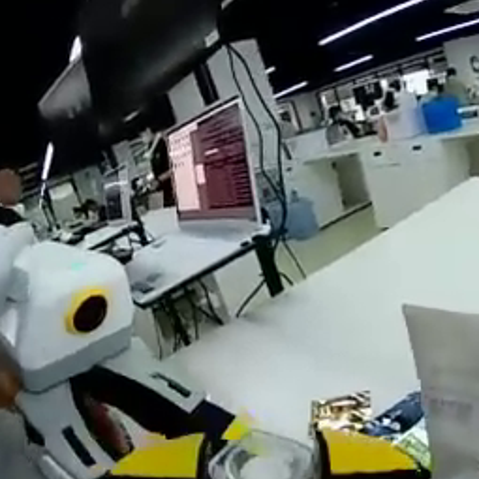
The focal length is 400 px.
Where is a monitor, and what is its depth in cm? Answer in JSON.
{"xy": [209, 151], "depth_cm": 74.6}
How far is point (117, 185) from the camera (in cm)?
158.8
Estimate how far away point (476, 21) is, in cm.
427.0
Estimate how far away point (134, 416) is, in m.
0.221
